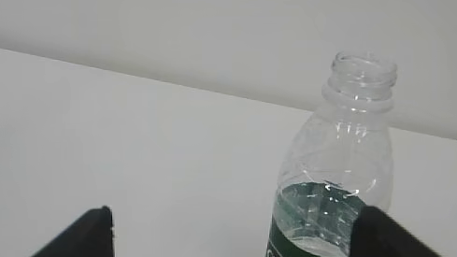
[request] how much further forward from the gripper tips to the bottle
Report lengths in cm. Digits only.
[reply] 8.1
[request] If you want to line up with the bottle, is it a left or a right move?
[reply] right
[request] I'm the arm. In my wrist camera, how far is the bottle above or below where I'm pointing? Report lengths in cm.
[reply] 6.4 down
